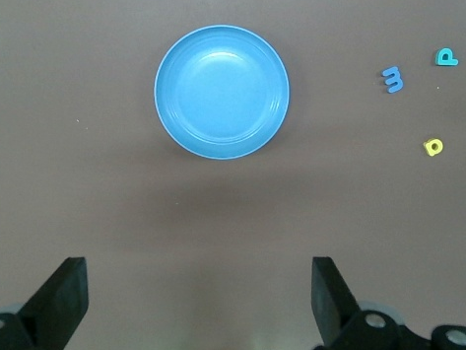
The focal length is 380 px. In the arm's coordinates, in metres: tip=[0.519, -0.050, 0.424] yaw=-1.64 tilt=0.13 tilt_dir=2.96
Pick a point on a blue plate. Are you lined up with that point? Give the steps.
Blue plate: at (223, 85)
Going straight down, the gripper lands at: (221, 103)
Error right in the image ≈ 0.002 m
Error up in the image ≈ 0.027 m
Image right, in the arm's axes = (cos(yaw), sin(yaw)) = (cos(-1.64), sin(-1.64)) = (-0.069, -0.998)
Image up, in the arm's axes = (-sin(yaw), cos(yaw)) = (0.998, -0.069)
Move = error right × image right + error up × image up = 0.002 × (-0.069, -0.998) + 0.027 × (0.998, -0.069) = (0.027, -0.004) m
Target = tip + move = (0.519, -0.050) + (0.027, -0.004) = (0.546, -0.054) m
Length of the move = √(0.027² + (-0.004)²) = 0.027 m
Lined up (within 0.02 m)? 0.027 ≥ 0.02, so no
